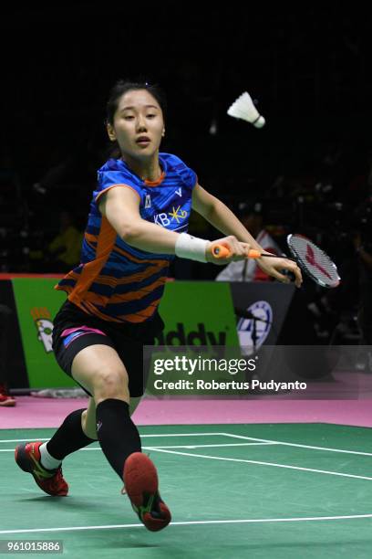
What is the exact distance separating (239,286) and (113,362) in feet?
40.6

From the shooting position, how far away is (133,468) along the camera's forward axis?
661 centimetres

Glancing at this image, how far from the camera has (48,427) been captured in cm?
1423

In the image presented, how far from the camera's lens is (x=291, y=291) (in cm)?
1972

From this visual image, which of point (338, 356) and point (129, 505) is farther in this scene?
point (338, 356)

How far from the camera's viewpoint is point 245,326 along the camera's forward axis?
19.6m

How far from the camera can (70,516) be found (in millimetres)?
8009

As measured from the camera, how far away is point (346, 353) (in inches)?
943

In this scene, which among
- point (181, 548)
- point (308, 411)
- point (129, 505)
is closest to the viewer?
point (181, 548)

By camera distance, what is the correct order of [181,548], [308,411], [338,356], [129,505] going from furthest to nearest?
[338,356], [308,411], [129,505], [181,548]

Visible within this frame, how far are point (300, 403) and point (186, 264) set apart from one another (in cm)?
818

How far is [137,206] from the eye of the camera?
7.19m

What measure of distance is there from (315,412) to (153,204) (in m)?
9.47

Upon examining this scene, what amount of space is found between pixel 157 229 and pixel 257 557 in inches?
44.1

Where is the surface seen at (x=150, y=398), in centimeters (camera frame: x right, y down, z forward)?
(-32, 108, 1852)

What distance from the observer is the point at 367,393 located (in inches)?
774

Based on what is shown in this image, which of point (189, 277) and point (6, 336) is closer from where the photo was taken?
point (6, 336)

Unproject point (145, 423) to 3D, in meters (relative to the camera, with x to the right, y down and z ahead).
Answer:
(-0.30, 1.05, 15.03)

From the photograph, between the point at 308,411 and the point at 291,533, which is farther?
the point at 308,411

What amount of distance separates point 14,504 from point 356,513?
1.43m

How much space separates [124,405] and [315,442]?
233 inches

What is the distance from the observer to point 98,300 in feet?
25.7

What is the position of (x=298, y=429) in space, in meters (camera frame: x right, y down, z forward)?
(0.79, 1.06, 14.44)
